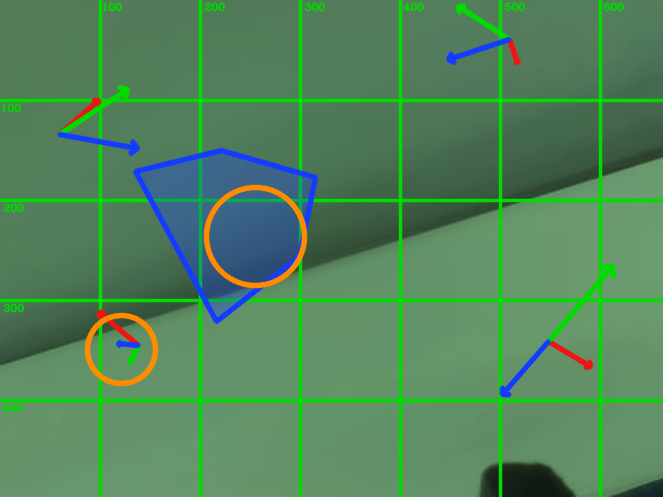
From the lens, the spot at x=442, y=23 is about 543mm away.
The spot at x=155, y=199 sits 567mm from the camera.
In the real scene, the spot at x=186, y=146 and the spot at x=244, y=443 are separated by 143mm, point to point.
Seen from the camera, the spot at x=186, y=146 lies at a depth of 546mm.
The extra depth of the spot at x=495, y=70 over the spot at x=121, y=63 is 85mm.
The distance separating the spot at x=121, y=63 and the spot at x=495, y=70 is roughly 190mm.
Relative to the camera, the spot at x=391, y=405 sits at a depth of 510mm.
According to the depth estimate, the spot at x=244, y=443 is 512mm from the camera.
